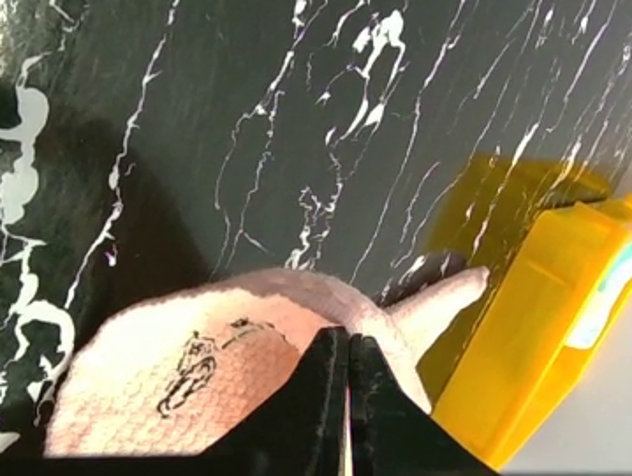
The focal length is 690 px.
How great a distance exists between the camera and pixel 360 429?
90 millimetres

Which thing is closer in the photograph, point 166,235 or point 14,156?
point 14,156

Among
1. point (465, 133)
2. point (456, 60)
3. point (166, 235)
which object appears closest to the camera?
point (166, 235)

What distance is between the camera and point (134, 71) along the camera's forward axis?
0.480 feet

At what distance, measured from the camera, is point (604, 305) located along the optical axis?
73.6cm

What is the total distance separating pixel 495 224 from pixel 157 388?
293 mm

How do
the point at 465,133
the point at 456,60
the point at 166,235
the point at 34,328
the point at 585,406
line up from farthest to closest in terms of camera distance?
1. the point at 585,406
2. the point at 465,133
3. the point at 456,60
4. the point at 166,235
5. the point at 34,328

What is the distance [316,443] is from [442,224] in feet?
0.881

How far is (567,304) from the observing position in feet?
1.523

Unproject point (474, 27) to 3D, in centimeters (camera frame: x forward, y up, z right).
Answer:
(25.7, 7.9, 6.0)

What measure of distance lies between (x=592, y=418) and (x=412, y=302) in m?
0.587

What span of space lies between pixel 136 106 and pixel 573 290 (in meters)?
0.384

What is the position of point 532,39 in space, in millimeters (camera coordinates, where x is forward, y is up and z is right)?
(310, 91, 99)

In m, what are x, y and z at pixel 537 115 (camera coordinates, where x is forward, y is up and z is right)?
(0.374, 0.068, 0.123)

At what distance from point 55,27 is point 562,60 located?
297 mm

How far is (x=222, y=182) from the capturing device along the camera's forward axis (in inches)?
7.37

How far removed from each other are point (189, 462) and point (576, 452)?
907 millimetres

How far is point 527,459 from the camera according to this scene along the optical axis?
87.3 centimetres

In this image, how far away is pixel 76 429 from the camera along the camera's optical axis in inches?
6.82

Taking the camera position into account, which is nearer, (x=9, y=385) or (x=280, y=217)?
(x=9, y=385)

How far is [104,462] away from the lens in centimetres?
3.5

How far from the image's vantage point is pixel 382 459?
0.253ft

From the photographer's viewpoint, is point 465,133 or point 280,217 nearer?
point 280,217
